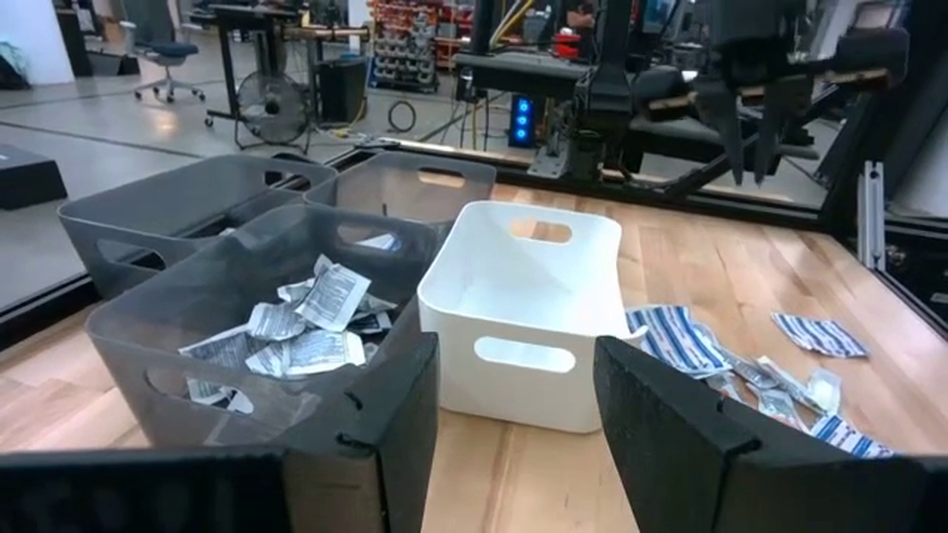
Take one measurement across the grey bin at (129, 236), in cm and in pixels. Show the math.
Real size ~ 19.4 cm
Opposite edges: (79, 255), (271, 158)
Size in pixels = sqrt((271 - 79)**2 + (255 - 158)**2) = 215 px
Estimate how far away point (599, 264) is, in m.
0.428
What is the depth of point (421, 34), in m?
4.003
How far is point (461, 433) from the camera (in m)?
0.304
